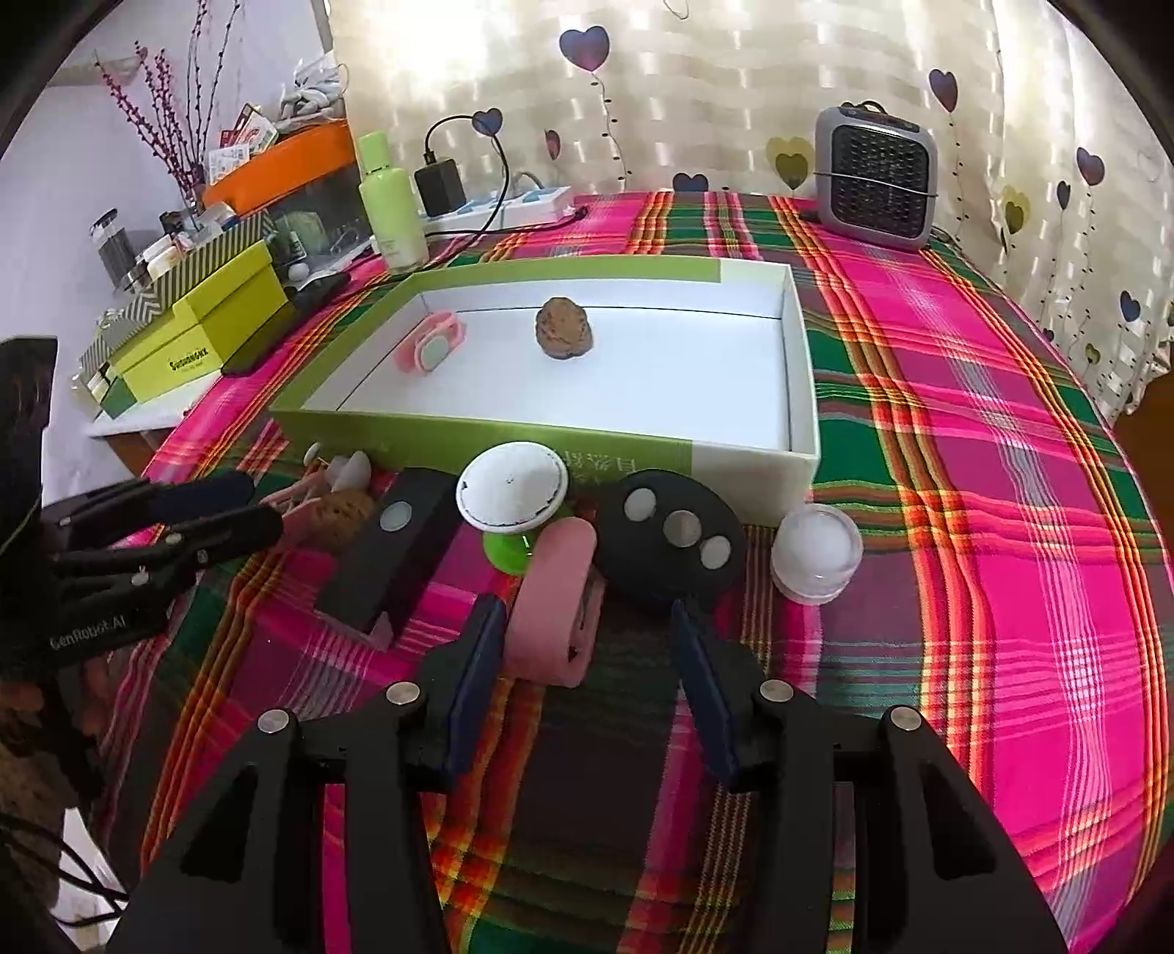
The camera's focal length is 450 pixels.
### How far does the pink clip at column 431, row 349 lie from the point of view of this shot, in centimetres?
24 centimetres from the camera.

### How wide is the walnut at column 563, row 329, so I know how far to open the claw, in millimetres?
I'd estimate 27 millimetres.

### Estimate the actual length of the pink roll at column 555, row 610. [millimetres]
48 millimetres, roughly.

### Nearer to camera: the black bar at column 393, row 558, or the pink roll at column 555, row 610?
The pink roll, it seems.

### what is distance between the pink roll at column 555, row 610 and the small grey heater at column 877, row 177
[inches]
I get 17 inches.

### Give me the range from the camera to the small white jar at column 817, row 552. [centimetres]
Its depth is about 12 centimetres.

